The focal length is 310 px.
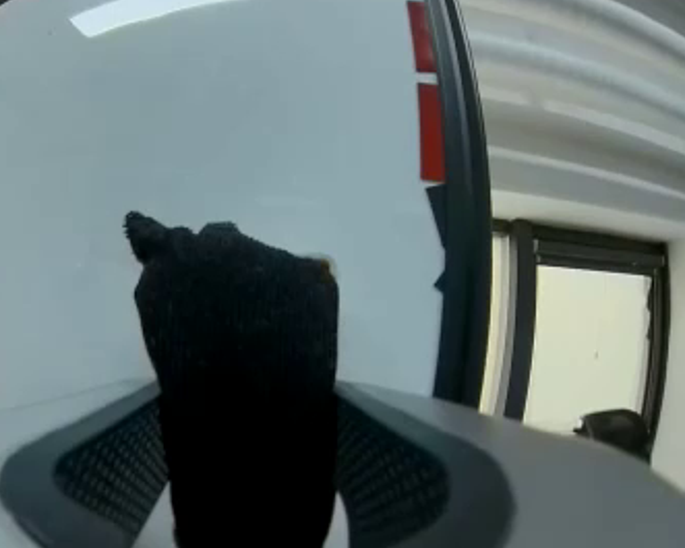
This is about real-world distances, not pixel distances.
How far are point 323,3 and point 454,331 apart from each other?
0.705 feet

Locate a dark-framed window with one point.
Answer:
(582, 333)

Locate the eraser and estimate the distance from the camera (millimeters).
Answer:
[234, 387], 85 millimeters

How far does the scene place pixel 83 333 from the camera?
138mm

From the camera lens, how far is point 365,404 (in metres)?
0.09

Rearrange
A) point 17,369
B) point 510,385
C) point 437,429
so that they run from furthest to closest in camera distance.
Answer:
point 510,385
point 17,369
point 437,429

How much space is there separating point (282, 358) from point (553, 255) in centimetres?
159.2

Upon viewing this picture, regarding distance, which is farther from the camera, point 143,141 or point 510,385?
point 510,385

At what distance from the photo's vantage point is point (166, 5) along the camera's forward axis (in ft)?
0.55

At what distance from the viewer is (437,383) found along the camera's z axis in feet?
0.47

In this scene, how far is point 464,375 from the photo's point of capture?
0.464ft

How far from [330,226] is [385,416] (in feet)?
0.31

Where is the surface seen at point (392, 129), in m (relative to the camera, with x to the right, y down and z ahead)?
(0.028, -0.075, 0.156)

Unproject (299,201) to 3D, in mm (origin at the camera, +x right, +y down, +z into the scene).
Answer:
(-21, -36, 151)

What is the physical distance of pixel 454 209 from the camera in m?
0.15

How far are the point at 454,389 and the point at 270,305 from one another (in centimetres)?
9.9

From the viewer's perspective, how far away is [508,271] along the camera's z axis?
1392 mm

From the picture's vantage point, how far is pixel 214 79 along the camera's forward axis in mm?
158

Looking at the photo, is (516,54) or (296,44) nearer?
(296,44)
